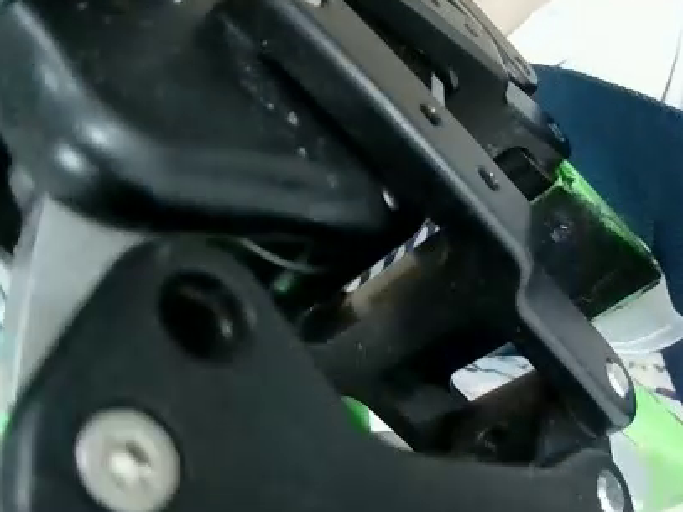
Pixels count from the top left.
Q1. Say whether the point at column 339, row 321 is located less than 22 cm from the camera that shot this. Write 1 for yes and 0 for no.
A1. 1

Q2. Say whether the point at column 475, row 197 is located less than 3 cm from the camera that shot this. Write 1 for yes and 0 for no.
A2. 0

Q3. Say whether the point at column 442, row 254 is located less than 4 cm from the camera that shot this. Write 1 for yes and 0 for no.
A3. 0

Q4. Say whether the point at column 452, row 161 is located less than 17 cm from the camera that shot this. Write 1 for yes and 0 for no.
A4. 1

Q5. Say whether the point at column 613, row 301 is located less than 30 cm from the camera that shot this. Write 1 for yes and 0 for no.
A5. 1

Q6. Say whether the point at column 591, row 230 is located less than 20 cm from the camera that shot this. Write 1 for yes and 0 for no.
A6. 1

